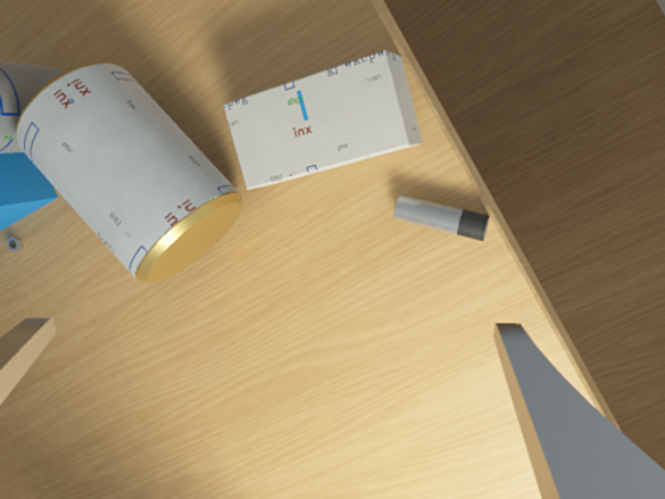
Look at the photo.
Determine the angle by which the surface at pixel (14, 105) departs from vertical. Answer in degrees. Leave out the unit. 0
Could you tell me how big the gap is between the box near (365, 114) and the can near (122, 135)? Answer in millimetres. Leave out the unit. 8
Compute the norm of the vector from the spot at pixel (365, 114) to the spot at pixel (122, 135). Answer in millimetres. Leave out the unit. 127
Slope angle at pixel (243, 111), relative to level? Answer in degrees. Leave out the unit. 0
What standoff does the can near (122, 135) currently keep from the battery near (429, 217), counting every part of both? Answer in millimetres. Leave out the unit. 88
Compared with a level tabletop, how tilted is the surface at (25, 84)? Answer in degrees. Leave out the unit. 90
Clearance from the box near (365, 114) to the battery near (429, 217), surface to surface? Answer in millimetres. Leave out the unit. 24
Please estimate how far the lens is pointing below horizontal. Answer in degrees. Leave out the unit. 66
